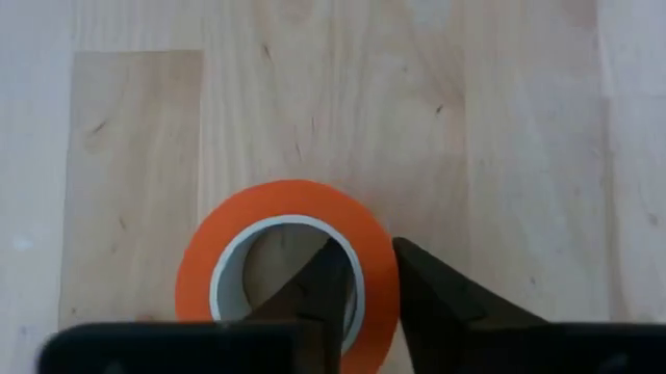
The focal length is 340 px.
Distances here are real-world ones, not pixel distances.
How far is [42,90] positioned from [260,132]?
78mm

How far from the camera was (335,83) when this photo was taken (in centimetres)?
11.2

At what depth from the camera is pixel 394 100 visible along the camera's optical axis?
0.112 m

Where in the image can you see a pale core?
(287,272)

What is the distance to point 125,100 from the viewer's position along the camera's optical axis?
0.114 m

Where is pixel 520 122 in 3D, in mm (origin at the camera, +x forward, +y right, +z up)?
(110, 61, 22)

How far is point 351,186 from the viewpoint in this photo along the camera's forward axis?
0.110 m

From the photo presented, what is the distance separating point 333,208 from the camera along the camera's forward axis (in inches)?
3.62

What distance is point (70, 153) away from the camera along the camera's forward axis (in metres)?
0.114

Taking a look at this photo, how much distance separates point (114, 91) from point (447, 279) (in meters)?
0.121

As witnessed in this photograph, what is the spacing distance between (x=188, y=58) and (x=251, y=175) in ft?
0.151

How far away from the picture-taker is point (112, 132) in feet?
0.373

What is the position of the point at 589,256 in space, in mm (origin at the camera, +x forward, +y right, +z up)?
(107, 81, -21)

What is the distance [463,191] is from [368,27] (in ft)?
0.208

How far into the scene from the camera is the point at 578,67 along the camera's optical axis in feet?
0.362
